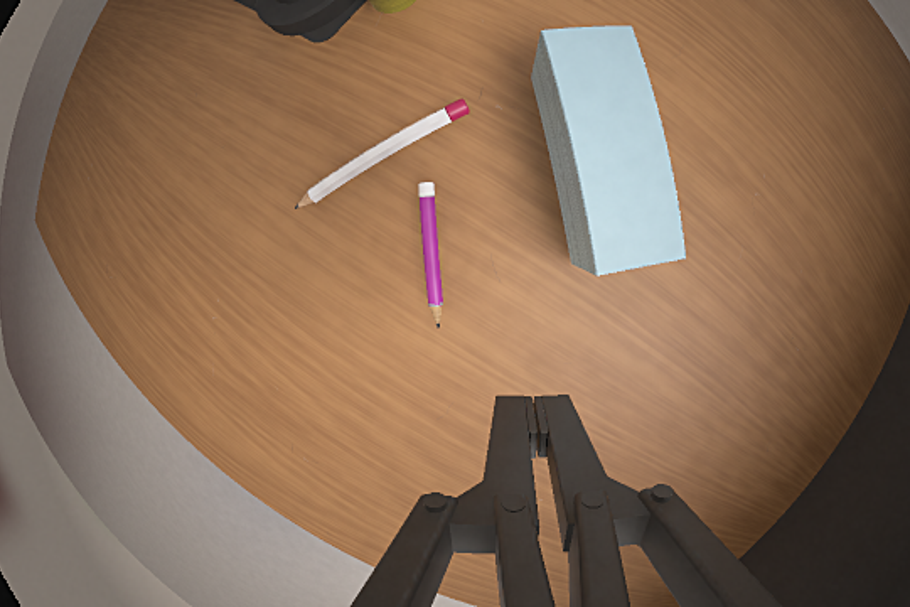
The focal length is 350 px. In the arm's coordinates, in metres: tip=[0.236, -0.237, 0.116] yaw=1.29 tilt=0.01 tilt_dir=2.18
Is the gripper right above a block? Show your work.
Block: at (607, 149)
Spot straight below the gripper: (517, 324)
Error right in the picture: about 0.035 m
Error up in the picture: about 0.093 m
Picture right, in the arm's axes = (cos(yaw), sin(yaw)) = (cos(1.29), sin(1.29)) = (0.277, 0.961)
Picture up, in the arm's axes = (-sin(yaw), cos(yaw)) = (-0.961, 0.277)
Move = error right * picture right + error up * picture up = 0.035 * (0.277, 0.961) + 0.093 * (-0.961, 0.277) = (-0.080, 0.059) m
Goal = tip + move = (0.236, -0.237) + (-0.080, 0.059) = (0.156, -0.178) m
Length of the move = sqrt((-0.080)^2 + 0.059^2) = 0.099 m
Lined up (within 0.02 m)? 0.099 >= 0.02, so no
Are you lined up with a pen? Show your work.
Pen: at (430, 248)
Spot straight below the gripper: (517, 324)
Error right in the picture: about -0.051 m
Error up in the picture: about 0.047 m
Picture right, in the arm's axes = (cos(yaw), sin(yaw)) = (cos(1.29), sin(1.29)) = (0.277, 0.961)
Picture up, in the arm's axes = (-sin(yaw), cos(yaw)) = (-0.961, 0.277)
Move = error right * picture right + error up * picture up = -0.051 * (0.277, 0.961) + 0.047 * (-0.961, 0.277) = (-0.059, -0.036) m
Goal = tip + move = (0.236, -0.237) + (-0.059, -0.036) = (0.177, -0.273) m
Length of the move = sqrt((-0.059)^2 + (-0.036)^2) = 0.069 m
Lined up (within 0.02 m)? 0.069 >= 0.02, so no
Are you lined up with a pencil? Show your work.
Pencil: at (385, 150)
Spot straight below the gripper: (517, 324)
Error right in the picture: about -0.078 m
Error up in the picture: about 0.105 m
Picture right, in the arm's axes = (cos(yaw), sin(yaw)) = (cos(1.29), sin(1.29)) = (0.277, 0.961)
Picture up, in the arm's axes = (-sin(yaw), cos(yaw)) = (-0.961, 0.277)
Move = error right * picture right + error up * picture up = -0.078 * (0.277, 0.961) + 0.105 * (-0.961, 0.277) = (-0.123, -0.046) m
Goal = tip + move = (0.236, -0.237) + (-0.123, -0.046) = (0.113, -0.283) m
Length of the move = sqrt((-0.123)^2 + (-0.046)^2) = 0.131 m
Lined up (within 0.02 m)? 0.131 >= 0.02, so no
